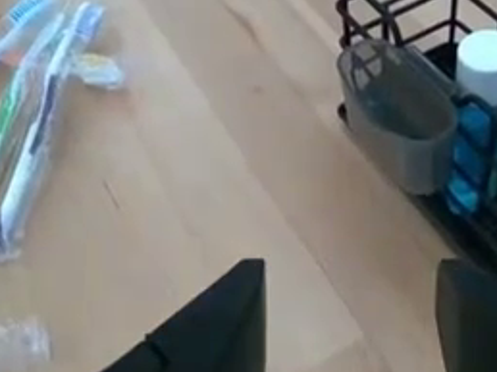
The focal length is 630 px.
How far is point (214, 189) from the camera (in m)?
0.334
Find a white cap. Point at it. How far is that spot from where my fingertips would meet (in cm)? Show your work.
Where the fingertips would meet: pixel (360, 286), depth ≈ 10.9 cm
White cap: pixel (488, 51), depth ≈ 22.9 cm
Ahead = object depth − fingertip depth = 22.9 − 10.9 = 12.0 cm
Right of the fingertips ≈ 5.9 cm
Down from the fingertips ≈ -6.6 cm
Straight-line distance = √(ahead² + right² + down²) = √(12.0² + 5.9² + (-6.6)²) = 14.9 cm
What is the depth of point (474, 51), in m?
0.230
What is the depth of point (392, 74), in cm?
24.7
